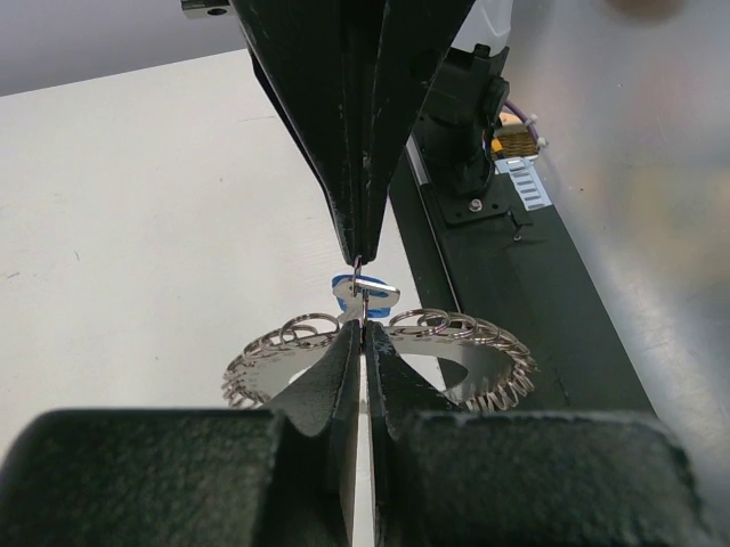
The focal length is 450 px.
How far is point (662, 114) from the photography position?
524 mm

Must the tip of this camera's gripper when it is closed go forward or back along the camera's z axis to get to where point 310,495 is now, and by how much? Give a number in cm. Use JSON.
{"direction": "back", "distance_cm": 10.1}

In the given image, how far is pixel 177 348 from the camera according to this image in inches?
16.84

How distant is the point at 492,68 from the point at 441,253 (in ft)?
0.58

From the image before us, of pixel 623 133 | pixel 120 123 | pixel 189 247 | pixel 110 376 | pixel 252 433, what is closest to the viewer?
pixel 252 433

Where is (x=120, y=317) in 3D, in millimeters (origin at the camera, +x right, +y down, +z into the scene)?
(-248, 37, 445)

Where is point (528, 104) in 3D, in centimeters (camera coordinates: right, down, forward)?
(19.6, -21.4, 54.1)

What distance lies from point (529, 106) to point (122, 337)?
1.714ft

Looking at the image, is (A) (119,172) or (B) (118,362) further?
(A) (119,172)

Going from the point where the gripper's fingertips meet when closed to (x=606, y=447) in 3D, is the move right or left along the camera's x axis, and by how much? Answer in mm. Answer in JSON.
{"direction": "right", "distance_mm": 19}

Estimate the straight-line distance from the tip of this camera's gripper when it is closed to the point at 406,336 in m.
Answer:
0.04

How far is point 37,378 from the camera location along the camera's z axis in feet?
1.38

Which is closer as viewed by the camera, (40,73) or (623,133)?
(623,133)

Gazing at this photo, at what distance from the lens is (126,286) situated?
46.0cm

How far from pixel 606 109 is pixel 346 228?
51.6 cm

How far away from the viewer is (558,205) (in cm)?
47.6

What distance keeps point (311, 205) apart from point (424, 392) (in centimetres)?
42.5

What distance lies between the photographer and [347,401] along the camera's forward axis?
0.277ft

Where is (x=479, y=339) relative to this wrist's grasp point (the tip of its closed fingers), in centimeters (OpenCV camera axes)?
(4.8, 0.7, 3.5)

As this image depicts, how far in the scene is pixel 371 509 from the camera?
6.3 cm

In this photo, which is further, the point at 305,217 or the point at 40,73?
the point at 40,73

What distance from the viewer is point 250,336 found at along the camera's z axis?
42.9 centimetres

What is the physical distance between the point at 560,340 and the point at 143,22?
2.230 feet

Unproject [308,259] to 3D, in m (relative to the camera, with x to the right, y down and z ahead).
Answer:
(-0.061, -0.022, 0.464)

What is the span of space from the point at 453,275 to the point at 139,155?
0.40m

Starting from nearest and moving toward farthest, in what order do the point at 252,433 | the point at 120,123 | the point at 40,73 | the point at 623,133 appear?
the point at 252,433 → the point at 623,133 → the point at 120,123 → the point at 40,73

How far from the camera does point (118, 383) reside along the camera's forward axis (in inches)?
16.35
